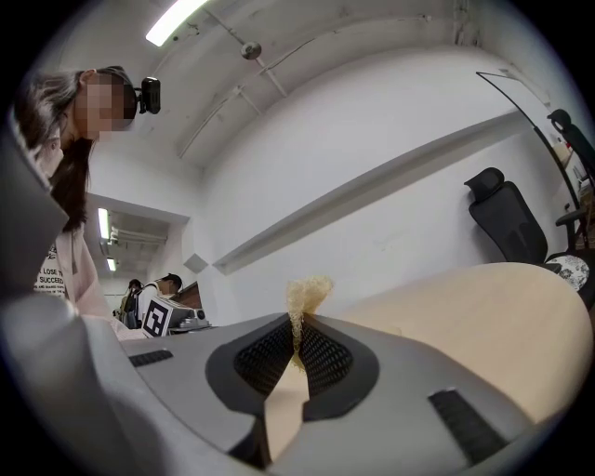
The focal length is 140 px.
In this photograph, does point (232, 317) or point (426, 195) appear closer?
point (426, 195)

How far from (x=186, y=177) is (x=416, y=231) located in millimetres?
2504

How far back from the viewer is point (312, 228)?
1032 mm

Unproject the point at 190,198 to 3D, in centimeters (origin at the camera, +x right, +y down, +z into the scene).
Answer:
(-136.3, -51.2, 148.1)

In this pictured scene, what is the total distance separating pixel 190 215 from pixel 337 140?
170.7 cm

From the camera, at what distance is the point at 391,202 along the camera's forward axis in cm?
81.0

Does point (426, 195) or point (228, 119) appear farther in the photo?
point (228, 119)

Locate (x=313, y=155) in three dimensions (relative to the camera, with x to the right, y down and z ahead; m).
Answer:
(0.115, -0.617, 0.948)

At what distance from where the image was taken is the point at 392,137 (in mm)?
702

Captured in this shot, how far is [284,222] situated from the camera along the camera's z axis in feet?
3.438

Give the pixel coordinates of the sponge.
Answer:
[306,292]

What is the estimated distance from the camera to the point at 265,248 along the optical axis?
1.203m

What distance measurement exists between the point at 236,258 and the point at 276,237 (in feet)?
1.750

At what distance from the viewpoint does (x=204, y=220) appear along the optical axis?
1.480 meters

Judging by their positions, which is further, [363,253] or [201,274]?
[201,274]

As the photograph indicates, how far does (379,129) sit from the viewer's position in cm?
74.5

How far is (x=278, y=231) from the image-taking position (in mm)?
1156

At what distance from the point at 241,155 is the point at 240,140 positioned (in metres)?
0.296
